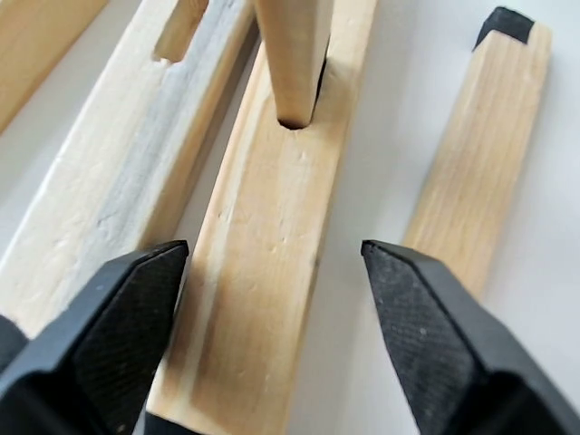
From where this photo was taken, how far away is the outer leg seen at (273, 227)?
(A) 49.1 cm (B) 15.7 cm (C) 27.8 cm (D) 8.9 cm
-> (D) 8.9 cm
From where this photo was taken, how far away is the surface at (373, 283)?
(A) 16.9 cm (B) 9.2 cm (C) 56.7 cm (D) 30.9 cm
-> (B) 9.2 cm
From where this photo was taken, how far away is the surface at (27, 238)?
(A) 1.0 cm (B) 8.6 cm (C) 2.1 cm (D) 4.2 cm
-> (B) 8.6 cm
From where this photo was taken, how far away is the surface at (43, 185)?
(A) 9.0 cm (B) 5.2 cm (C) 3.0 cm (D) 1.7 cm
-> (A) 9.0 cm
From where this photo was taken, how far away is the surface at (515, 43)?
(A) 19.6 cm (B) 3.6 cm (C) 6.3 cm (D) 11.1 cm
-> (D) 11.1 cm
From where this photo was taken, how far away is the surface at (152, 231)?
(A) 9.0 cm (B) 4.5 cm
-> (A) 9.0 cm
